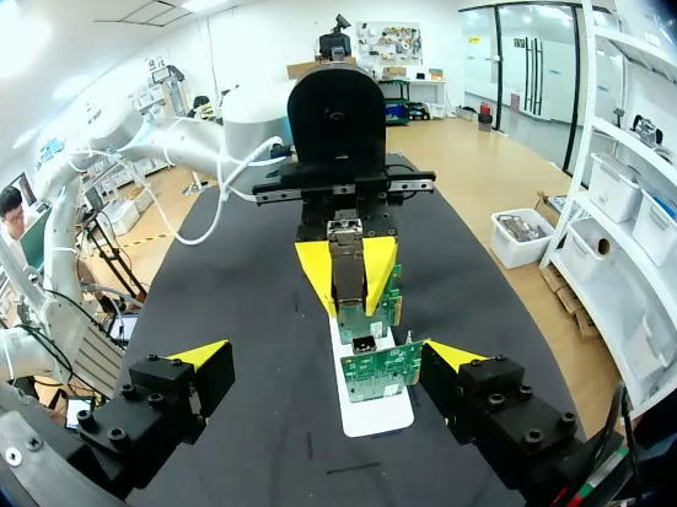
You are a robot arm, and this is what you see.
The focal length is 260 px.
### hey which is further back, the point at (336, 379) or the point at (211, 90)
The point at (211, 90).

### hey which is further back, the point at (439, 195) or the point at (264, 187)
The point at (439, 195).

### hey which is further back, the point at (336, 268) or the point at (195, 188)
The point at (195, 188).

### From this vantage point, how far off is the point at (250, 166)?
31.7 centimetres.

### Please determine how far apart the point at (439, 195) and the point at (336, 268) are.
53.2 centimetres.

